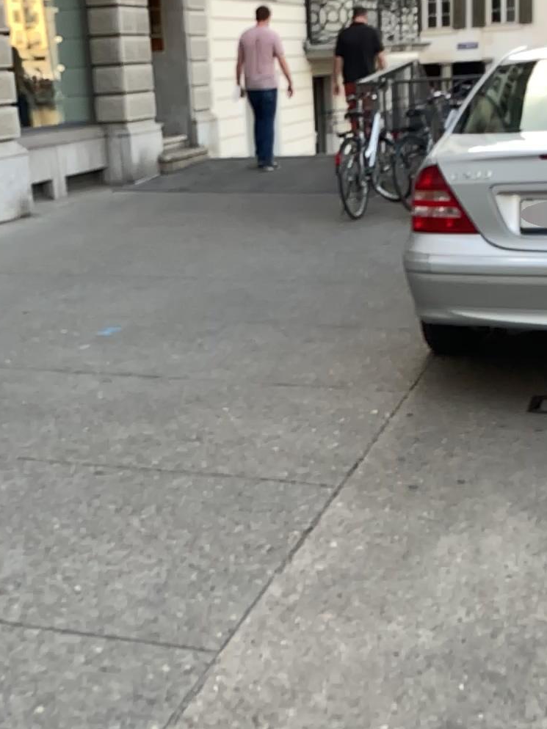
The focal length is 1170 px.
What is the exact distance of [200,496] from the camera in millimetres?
3858

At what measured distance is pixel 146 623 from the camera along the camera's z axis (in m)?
3.01

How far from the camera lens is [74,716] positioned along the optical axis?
2.60 meters

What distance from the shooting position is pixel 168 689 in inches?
106

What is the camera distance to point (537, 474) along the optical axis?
3.95 metres

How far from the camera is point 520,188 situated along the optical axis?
4.41 metres

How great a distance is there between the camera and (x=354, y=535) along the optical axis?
11.5ft

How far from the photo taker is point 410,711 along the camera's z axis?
8.45 feet

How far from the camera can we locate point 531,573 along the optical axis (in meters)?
3.21
